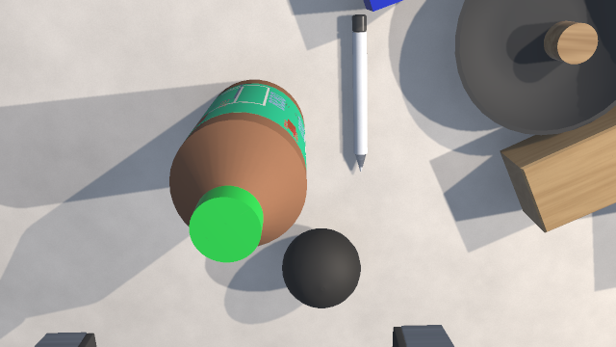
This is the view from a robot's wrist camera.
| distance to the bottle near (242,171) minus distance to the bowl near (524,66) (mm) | -123 |
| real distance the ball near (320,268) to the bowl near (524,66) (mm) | 194 |
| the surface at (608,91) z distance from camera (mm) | 349 |
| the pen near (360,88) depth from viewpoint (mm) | 357 |
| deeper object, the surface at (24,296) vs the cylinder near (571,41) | surface at (24,296) |
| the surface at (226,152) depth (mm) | 243 |
